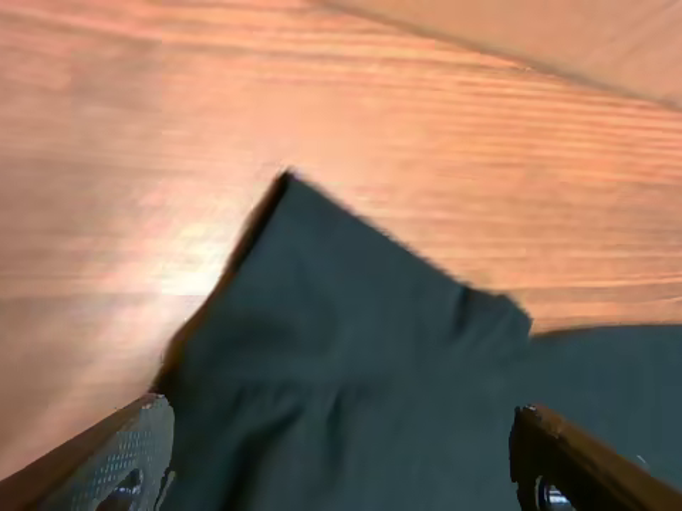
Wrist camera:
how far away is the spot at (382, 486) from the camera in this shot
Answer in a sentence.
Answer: The spot at (382, 486) lies at roughly 24.0 cm from the camera.
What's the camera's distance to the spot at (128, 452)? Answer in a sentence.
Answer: From the viewpoint of this photo, the spot at (128, 452) is 7.7 cm away.
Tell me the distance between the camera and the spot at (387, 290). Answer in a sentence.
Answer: The spot at (387, 290) sits 25.5 cm from the camera.
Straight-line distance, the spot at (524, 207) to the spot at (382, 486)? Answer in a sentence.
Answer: The direct distance between the spot at (524, 207) and the spot at (382, 486) works out to 19.8 cm.
